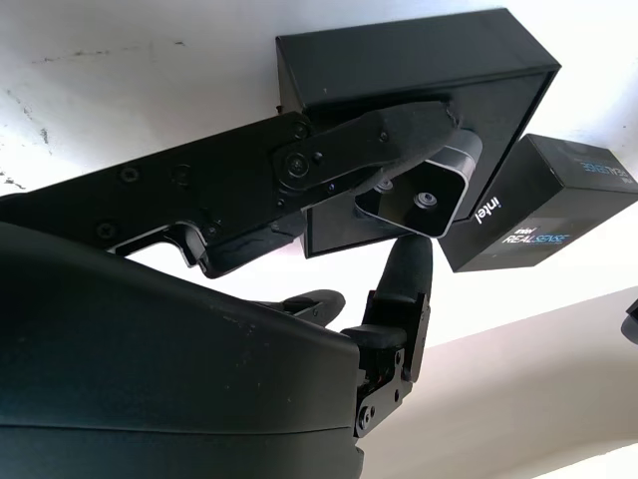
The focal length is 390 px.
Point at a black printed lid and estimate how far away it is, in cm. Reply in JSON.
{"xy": [539, 200], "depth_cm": 21.0}
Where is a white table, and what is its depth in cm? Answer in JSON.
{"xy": [120, 71], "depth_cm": 12.4}
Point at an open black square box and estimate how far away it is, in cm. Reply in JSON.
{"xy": [399, 71], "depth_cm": 11.9}
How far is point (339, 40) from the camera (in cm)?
12.8
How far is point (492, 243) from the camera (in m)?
0.24
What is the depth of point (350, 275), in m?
0.32
